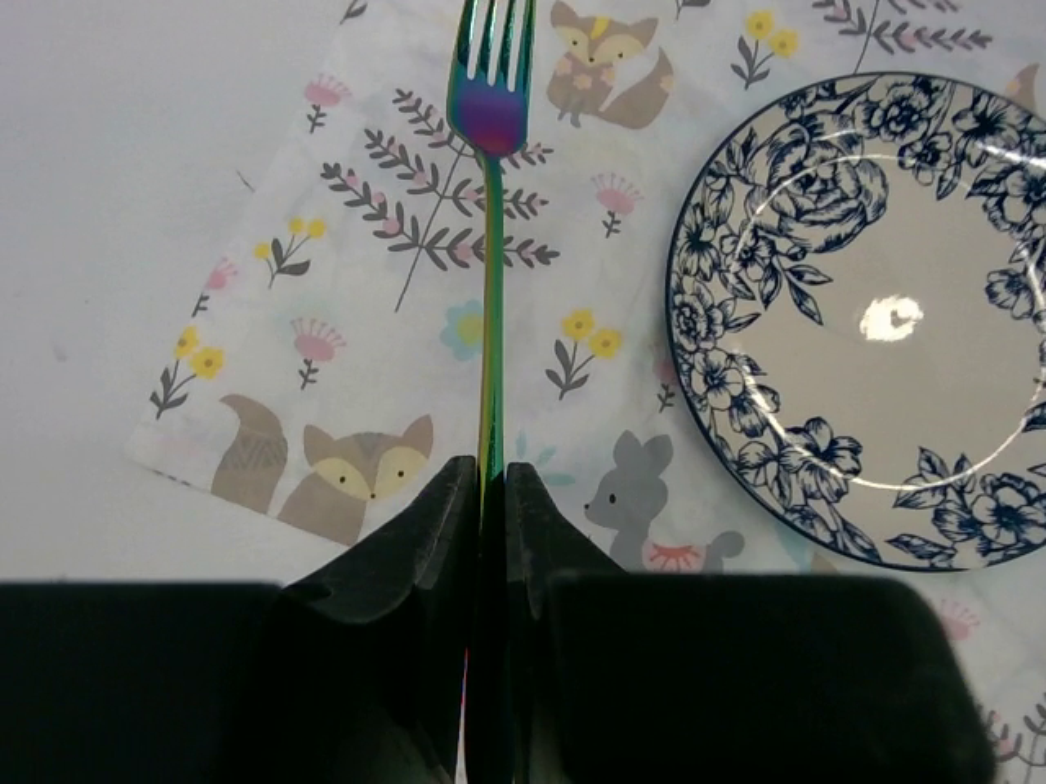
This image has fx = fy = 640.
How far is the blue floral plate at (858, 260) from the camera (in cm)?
27.6
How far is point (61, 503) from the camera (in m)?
0.26
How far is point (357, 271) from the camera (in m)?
0.28
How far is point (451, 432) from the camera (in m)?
0.27
